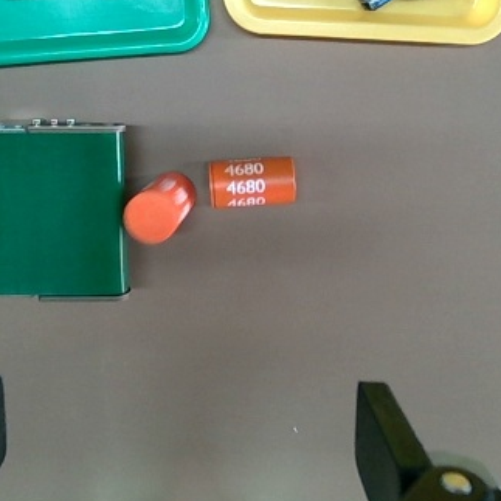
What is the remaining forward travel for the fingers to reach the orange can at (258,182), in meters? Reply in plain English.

Ignoring sideways offset, the orange can at (258,182) is ahead of the fingertips along the gripper's pointing direction by 0.402 meters.

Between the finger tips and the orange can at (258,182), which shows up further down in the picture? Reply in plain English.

The finger tips are further down in the picture.

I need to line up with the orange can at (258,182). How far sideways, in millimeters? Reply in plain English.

Centering the tool tip on the orange can at (258,182) calls for a sideways translation of 45 millimeters to the right.

